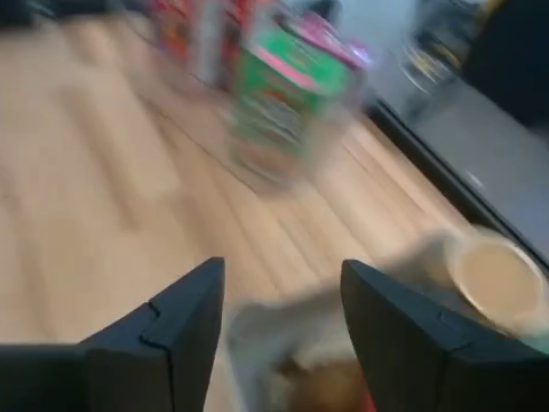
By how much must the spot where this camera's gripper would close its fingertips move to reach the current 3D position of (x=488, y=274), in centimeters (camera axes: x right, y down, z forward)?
(11.5, 1.9, 10.3)

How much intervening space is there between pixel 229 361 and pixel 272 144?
193 mm

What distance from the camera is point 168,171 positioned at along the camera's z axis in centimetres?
35.1

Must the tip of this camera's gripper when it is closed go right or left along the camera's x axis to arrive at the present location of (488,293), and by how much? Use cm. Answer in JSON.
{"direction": "right", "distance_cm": 11.0}

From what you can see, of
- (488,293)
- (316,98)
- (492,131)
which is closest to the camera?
(488,293)

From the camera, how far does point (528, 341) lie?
0.196m

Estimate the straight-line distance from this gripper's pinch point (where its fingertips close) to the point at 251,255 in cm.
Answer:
21.0

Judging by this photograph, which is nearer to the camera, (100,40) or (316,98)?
(316,98)

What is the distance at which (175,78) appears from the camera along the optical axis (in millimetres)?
402

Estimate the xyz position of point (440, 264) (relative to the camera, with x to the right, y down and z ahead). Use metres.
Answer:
(0.097, 0.035, 0.222)

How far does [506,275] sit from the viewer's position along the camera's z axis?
0.702 ft

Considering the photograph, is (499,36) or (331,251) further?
(499,36)

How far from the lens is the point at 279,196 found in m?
0.361

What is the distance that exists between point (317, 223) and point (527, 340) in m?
0.188

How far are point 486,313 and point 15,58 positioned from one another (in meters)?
0.498

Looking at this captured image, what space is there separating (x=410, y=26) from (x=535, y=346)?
2864mm

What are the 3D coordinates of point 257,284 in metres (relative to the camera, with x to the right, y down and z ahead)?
(-0.014, 0.064, 0.302)

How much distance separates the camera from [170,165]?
1.169ft

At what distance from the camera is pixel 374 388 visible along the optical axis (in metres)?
0.085

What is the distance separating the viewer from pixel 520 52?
6.627 ft

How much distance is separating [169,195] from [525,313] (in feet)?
0.895

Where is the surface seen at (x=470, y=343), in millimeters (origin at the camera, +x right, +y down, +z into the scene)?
(32, 22, 61)

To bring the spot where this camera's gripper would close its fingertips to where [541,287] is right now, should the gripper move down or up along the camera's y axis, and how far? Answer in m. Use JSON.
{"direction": "down", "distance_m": 0.026}

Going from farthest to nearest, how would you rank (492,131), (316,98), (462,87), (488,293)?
(462,87) > (492,131) > (316,98) > (488,293)

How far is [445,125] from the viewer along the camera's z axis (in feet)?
6.545

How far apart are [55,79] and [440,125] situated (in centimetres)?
196.2
